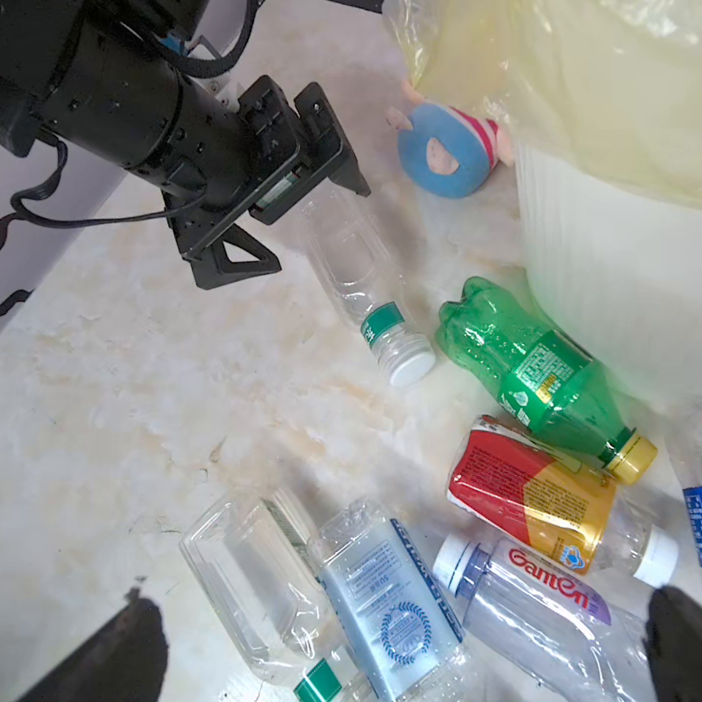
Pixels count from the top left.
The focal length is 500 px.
Would the green bottle at [536, 366] need to be nudged right or left to be horizontally centred in the image? Answer: Left
Is a gripper opening of 30 mm wide enough to fit around the red-labelled bottle at [536, 499]? (yes/no) Answer: No
Which direction in the image, down or up, should the red-labelled bottle at [536, 499] be moved toward the green bottle at [536, 366]? Answer: Up
Does the red-labelled bottle at [536, 499] need moving right or left to be centred horizontally in the frame? Answer: Left
